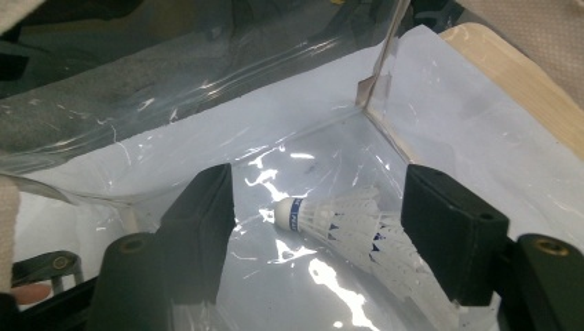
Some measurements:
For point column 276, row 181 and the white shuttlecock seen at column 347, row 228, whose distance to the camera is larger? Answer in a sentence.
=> I think point column 276, row 181.
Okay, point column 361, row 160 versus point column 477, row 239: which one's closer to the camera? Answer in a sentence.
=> I'd say point column 477, row 239.
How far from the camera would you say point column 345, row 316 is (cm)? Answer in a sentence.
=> I'd say 21.1 cm.
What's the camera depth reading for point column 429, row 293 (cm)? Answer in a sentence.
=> It's 20.7 cm away.
